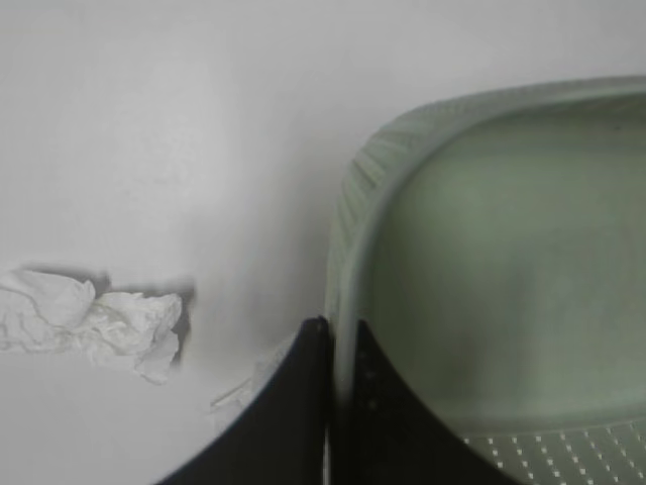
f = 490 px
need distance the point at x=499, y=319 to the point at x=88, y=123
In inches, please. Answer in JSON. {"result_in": 7.9}
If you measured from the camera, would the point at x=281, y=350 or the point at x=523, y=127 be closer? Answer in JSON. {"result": "point at x=523, y=127"}
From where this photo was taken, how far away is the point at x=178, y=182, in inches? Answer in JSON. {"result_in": 9.5}
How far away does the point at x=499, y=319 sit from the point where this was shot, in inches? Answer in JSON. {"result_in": 7.3}
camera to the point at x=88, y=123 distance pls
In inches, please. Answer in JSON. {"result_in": 9.2}
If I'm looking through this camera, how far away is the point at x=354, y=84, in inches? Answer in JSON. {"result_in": 9.8}
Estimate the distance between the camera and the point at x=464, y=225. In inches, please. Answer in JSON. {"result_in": 6.9}
